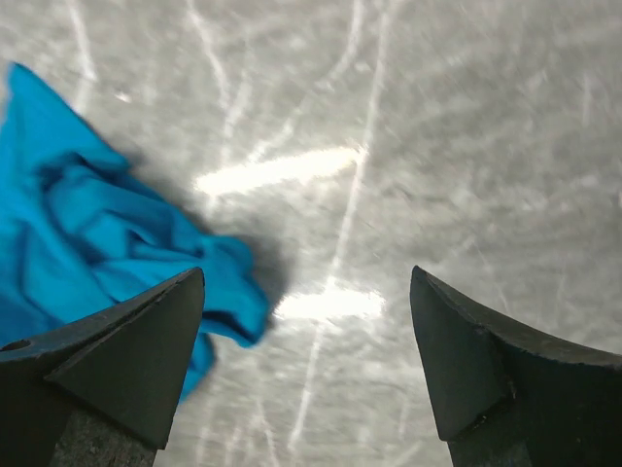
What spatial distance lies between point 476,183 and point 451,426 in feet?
0.57

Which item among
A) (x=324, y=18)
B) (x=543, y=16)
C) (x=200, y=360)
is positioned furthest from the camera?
(x=200, y=360)

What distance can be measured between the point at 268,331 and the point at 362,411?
94 millimetres

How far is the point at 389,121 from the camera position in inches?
9.95

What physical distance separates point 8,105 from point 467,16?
396 millimetres

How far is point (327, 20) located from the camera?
0.841ft

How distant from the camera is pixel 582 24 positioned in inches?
8.38

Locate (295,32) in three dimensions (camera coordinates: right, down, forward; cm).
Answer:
(-1.6, -13.9, 26.4)

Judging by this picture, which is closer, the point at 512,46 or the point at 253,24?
the point at 512,46

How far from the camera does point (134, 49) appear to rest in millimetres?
307

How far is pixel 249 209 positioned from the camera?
0.29 m

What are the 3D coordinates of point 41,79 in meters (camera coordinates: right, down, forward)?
(-0.252, -0.138, 0.342)

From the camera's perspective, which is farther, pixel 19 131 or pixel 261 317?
pixel 19 131

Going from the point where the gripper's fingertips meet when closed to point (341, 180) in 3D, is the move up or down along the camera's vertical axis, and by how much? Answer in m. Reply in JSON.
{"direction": "up", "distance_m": 0.054}

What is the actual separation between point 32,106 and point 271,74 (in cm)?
23.0

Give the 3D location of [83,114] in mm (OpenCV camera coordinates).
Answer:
(-208, -103, 333)

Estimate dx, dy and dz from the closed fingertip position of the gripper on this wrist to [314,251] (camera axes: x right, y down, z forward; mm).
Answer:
(2, -4, 133)

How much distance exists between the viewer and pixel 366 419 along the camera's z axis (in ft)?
0.94

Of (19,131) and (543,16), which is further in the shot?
(19,131)

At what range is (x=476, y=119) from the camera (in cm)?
23.6

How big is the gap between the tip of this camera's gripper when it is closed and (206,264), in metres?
0.13

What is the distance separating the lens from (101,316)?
0.313 feet

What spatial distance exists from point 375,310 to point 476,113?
0.483 feet

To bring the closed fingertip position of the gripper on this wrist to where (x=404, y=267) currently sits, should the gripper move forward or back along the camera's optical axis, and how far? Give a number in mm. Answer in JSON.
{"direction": "forward", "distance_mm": 114}

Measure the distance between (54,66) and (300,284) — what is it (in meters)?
0.29

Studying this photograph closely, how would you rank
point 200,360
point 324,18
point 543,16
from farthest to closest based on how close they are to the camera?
point 200,360
point 324,18
point 543,16

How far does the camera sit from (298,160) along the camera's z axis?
27.6 centimetres
